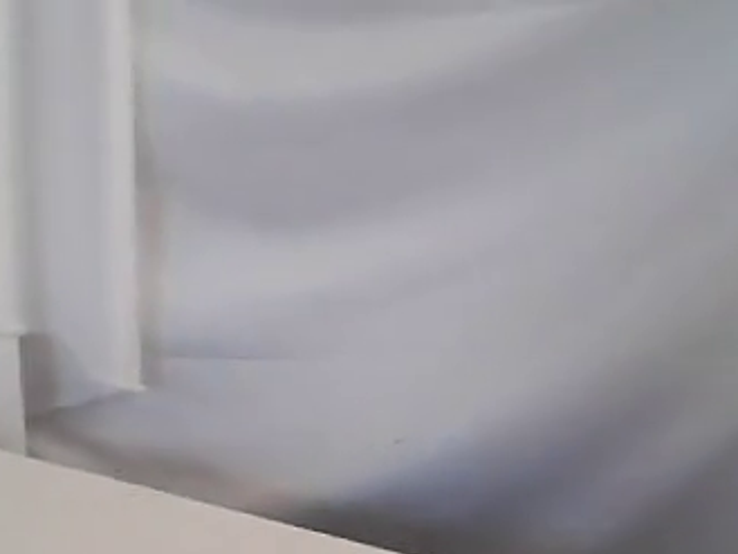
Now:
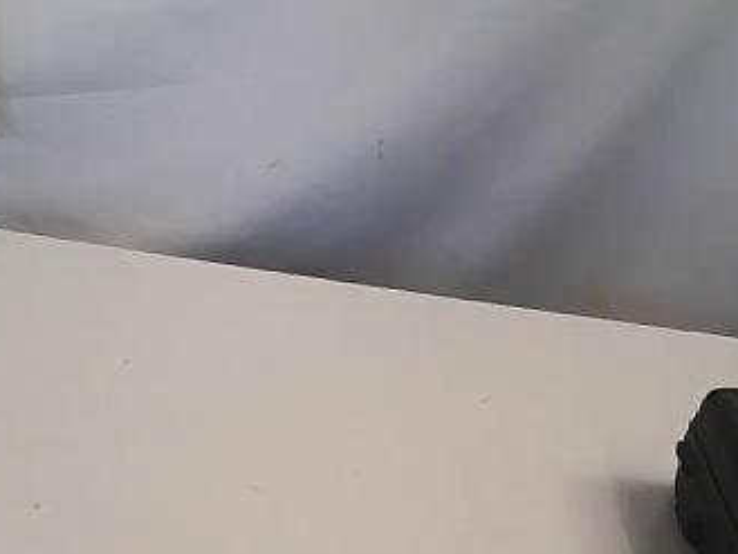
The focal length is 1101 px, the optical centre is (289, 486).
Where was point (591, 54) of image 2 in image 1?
[709, 373]
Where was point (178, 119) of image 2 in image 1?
[312, 393]
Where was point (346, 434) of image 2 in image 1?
out of view
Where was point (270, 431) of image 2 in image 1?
out of view
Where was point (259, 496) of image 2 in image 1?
out of view
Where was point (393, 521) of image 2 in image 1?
out of view
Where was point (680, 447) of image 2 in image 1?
out of view
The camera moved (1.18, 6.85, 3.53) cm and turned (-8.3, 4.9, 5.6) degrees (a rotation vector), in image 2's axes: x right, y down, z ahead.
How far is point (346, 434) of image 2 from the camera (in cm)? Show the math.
In image 1: out of view, so can't triangulate
Depth ≈ 52.6 cm
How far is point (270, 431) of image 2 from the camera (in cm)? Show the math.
In image 1: out of view, so can't triangulate
Depth ≈ 52.0 cm
